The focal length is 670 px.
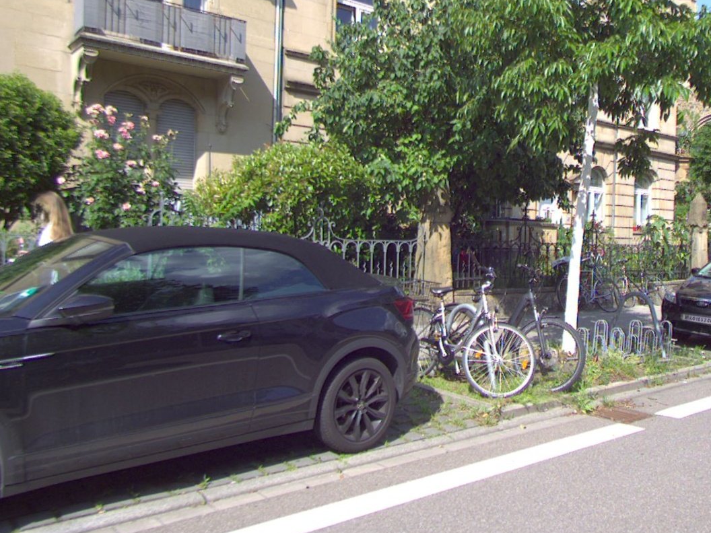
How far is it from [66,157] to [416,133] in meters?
5.56

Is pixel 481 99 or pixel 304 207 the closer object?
pixel 481 99

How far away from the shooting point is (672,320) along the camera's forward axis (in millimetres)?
8076

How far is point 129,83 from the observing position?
13.9 meters

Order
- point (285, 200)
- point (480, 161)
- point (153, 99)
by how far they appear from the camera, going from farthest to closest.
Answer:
point (153, 99) → point (480, 161) → point (285, 200)

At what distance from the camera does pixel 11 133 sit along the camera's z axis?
9248mm

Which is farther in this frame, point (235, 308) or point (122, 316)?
point (235, 308)

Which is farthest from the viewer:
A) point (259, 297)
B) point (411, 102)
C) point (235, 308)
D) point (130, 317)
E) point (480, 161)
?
point (411, 102)

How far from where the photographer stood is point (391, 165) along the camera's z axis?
34.1 ft

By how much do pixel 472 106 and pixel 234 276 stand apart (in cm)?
442

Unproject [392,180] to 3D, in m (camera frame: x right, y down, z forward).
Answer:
(0.58, -1.29, 10.24)

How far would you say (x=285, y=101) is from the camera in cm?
1574

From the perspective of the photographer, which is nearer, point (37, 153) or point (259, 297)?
point (259, 297)

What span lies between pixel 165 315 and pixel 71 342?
48 cm

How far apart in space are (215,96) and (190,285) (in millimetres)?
10162

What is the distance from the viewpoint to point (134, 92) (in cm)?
1399

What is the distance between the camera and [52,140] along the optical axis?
9757 millimetres

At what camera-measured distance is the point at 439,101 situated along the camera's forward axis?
36.1 ft

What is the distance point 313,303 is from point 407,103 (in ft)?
21.9

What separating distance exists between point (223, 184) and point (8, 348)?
21.5 ft

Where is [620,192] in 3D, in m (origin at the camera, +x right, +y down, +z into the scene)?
(9.59, -2.57, 23.33)

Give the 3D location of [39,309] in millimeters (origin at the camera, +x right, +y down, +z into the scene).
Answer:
(-1626, 211, 3665)

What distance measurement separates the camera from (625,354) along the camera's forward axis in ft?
26.1
